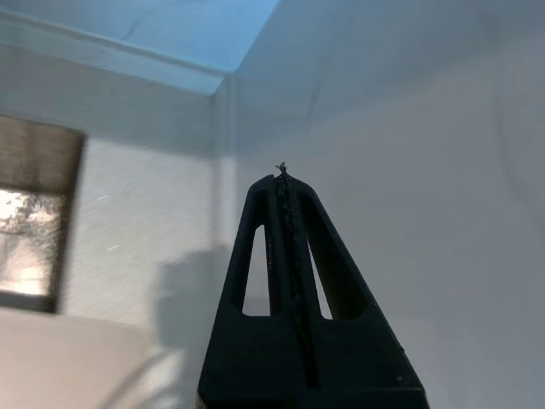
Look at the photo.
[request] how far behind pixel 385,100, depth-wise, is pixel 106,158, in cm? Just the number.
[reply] 21.3
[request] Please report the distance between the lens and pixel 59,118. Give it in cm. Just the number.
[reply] 50.0
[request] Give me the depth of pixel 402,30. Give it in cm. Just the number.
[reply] 29.2
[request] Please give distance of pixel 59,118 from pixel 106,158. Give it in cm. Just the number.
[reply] 7.6
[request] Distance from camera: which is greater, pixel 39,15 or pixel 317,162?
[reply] pixel 39,15
